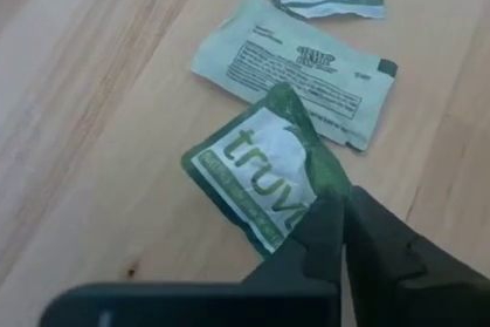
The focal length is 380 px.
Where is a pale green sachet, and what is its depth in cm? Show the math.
Location: (264, 49)
Endpoints: (216, 30), (379, 111)
Apparent span = √((379 − 216)² + (111 − 30)²) = 182 px
True span ≈ 5.7 cm
Distance = focal length × true span ÷ apparent span = 380 × 5.7 ÷ 182 = 11.9 cm
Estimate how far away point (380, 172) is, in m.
0.114
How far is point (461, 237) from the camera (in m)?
0.111
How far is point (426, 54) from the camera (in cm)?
12.6
